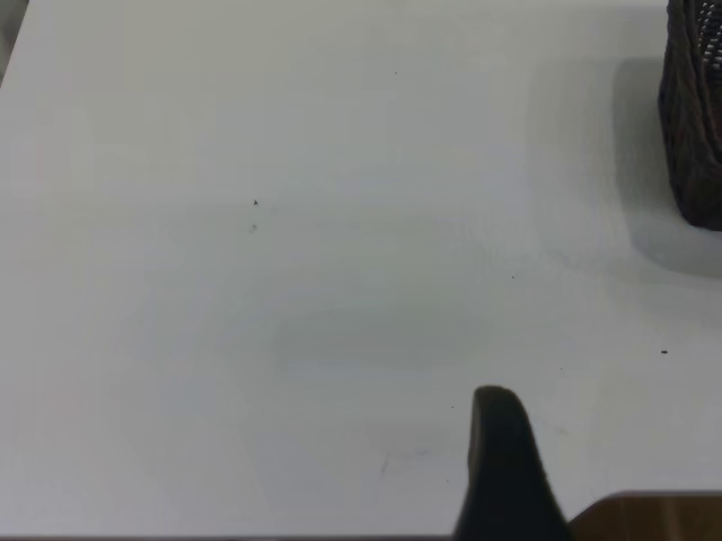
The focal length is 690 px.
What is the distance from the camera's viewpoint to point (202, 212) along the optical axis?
1.649ft

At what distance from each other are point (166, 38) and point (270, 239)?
0.22 m

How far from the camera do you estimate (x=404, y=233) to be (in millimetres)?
492

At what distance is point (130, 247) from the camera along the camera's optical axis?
489mm

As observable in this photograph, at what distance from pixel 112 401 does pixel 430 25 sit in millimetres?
392

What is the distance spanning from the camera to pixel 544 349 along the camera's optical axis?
0.45 m

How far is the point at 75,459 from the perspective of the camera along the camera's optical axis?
421 mm

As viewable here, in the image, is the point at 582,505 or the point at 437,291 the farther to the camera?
the point at 437,291

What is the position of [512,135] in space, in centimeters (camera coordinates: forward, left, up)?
(53.2, -11.1, 11.0)

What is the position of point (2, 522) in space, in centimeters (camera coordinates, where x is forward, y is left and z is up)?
(40.5, 21.3, -14.2)

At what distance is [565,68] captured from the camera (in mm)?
565

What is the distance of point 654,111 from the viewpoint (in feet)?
1.78

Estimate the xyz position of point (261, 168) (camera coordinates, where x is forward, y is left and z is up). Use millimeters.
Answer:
(520, 81, 83)

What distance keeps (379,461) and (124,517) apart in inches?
5.97

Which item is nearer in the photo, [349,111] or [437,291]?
[437,291]

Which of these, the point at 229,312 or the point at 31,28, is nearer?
the point at 229,312

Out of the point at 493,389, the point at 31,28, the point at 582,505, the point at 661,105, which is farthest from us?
the point at 31,28

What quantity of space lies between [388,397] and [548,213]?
0.18 metres

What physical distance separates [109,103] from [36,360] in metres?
0.22

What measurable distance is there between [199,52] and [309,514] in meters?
0.38

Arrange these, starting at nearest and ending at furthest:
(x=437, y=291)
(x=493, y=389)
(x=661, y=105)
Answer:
(x=493, y=389), (x=437, y=291), (x=661, y=105)

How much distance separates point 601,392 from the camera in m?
0.44

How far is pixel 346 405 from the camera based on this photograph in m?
0.43
